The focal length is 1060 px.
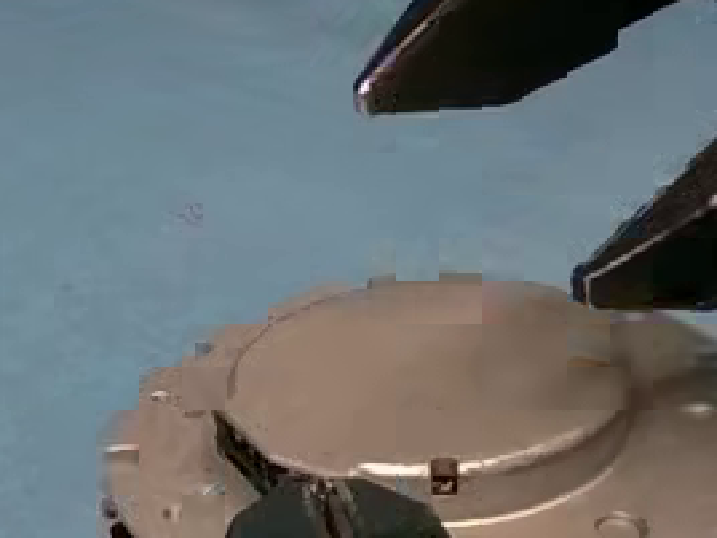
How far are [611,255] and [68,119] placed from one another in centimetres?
26.7

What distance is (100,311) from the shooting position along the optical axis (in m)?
0.27

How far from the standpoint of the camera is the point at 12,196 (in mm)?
318

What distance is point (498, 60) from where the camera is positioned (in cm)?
18.1

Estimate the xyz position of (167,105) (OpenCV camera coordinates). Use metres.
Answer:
(-0.069, -0.058, 0.381)

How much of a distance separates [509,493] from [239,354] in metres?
0.04

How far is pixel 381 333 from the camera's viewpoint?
5.80 inches

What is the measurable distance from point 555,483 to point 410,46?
7.6 centimetres

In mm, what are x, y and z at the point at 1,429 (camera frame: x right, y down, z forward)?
(-81, 37, 231)

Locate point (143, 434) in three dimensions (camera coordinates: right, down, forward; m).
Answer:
(-0.030, 0.023, 0.145)

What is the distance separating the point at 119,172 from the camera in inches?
13.24

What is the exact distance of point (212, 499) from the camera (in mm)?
133

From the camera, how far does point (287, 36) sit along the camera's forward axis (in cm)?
44.0

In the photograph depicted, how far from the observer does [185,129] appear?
0.36m

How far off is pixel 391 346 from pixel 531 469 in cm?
2.8

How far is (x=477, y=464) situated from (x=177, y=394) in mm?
49

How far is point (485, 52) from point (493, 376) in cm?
6.4

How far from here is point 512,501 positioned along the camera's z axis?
12.5cm
